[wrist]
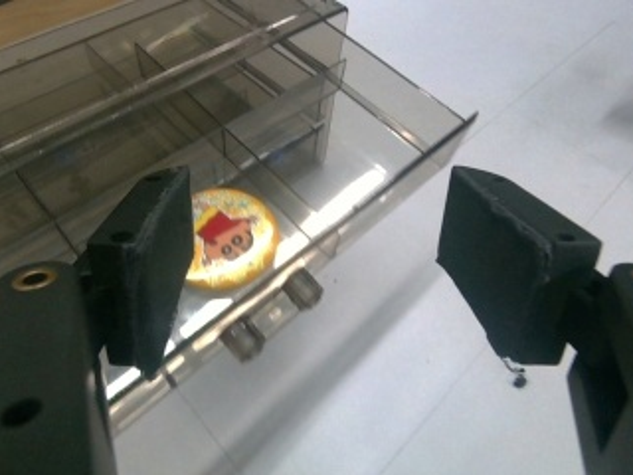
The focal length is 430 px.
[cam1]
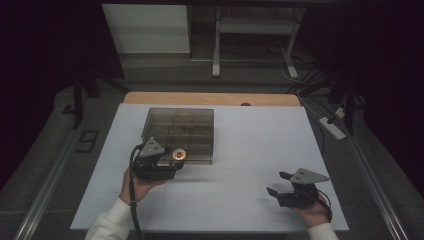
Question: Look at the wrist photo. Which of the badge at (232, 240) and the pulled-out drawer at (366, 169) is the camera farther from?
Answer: the pulled-out drawer

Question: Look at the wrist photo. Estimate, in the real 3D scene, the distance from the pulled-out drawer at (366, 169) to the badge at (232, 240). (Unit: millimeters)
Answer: 148 mm

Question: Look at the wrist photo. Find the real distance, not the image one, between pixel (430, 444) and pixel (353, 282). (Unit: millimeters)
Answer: 85 mm

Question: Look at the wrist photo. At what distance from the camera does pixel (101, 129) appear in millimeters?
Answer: 146 mm

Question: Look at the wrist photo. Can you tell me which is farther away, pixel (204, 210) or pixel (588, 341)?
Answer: pixel (204, 210)

